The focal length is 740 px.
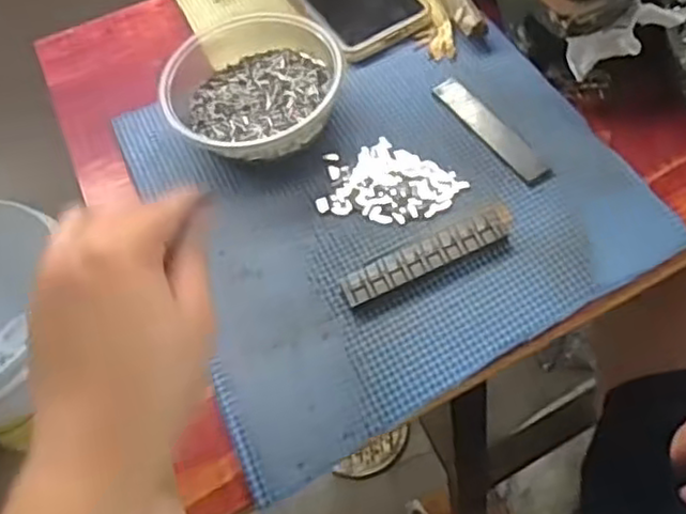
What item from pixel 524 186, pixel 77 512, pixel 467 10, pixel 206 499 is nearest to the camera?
pixel 77 512

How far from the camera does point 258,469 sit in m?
0.392

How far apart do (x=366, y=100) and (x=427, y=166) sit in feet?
0.233

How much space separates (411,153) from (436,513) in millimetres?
764

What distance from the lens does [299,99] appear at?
0.478 m

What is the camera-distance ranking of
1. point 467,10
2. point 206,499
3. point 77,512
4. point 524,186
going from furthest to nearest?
point 467,10 → point 524,186 → point 206,499 → point 77,512

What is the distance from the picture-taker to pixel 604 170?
1.449 feet

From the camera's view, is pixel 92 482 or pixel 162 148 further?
pixel 162 148

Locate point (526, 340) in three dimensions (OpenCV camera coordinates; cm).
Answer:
(10.2, 4.5, 40.7)

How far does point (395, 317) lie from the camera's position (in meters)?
0.418

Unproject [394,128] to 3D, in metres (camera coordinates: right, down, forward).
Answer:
(0.035, -0.086, 0.479)

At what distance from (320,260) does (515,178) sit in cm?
12.9

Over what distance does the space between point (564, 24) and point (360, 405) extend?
0.840 feet

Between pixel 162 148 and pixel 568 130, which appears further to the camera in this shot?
pixel 162 148

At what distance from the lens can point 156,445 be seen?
300 mm

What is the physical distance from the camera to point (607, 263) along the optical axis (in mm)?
414

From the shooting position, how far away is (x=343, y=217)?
452 mm

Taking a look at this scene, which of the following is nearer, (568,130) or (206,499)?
(206,499)

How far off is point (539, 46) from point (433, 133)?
10.1cm

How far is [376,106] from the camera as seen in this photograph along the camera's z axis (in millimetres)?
491

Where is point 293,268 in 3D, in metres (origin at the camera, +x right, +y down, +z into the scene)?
(-0.027, 0.005, 0.441)

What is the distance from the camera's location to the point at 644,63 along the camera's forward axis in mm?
465

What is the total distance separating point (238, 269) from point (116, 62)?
9.10 inches
